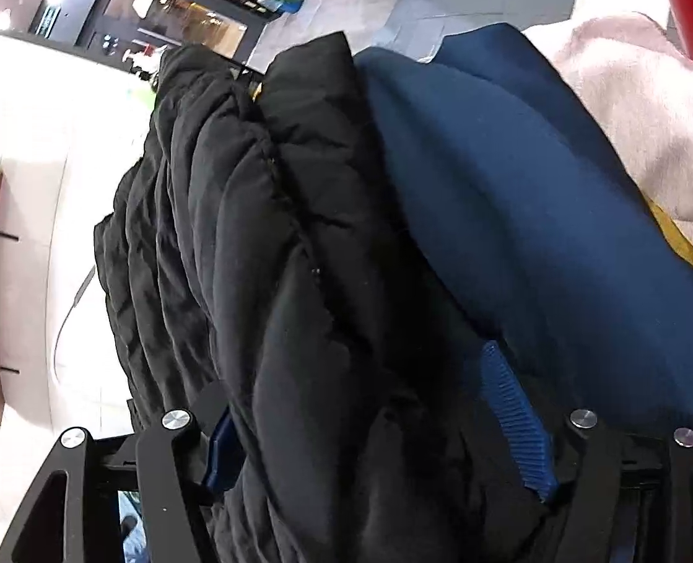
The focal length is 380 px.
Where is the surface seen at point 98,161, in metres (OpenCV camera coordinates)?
(-0.934, -0.410, 1.131)

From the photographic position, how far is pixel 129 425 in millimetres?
1684

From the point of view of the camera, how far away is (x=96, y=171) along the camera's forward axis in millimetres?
1146

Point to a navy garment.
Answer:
(553, 238)

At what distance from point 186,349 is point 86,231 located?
4.758 feet

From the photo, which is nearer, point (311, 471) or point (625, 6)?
point (311, 471)

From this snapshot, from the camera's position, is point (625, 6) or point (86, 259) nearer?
point (625, 6)

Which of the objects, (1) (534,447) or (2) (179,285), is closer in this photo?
(1) (534,447)

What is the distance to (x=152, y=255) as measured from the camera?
17.4cm

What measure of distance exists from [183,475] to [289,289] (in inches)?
2.00

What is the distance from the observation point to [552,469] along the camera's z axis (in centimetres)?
6.1

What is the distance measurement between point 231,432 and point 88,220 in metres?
1.510

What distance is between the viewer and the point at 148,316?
0.171 meters

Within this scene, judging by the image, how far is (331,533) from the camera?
6.7 centimetres

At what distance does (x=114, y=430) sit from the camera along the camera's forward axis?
1.654m

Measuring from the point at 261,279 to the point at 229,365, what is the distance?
0.075ft

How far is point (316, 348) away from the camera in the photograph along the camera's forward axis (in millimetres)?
84

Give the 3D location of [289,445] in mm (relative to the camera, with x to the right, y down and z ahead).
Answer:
(-13, 36, 76)
